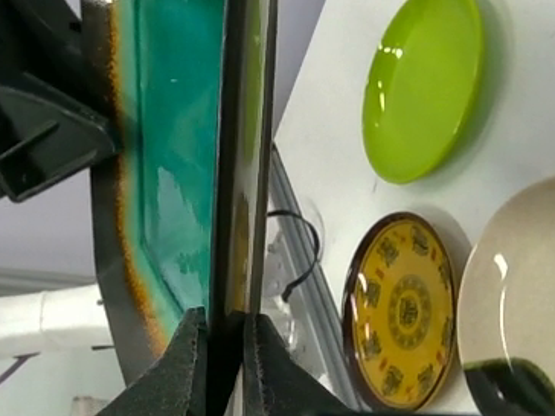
What depth does the camera see the point at 72,331 at? Tell me briefly.
570mm, roughly.
Could you estimate how far the point at 519,153 is from the camera? Tell me briefly.
Depth: 373mm.
the point at 107,98 further from lens than the point at 14,392
(Y/N)
N
what is distance of the point at 388,360 to the camera
Answer in a sentence.
It's 466mm away.
Depth of the point at 279,134 from the viewer? Tell me briefly.
Depth: 773mm.
Depth to the point at 526,354, please. Tell me briefly.
342mm or so.
what is distance between the point at 72,331 and the point at 526,354
Tell me briefly.
About 411mm, straight-line.
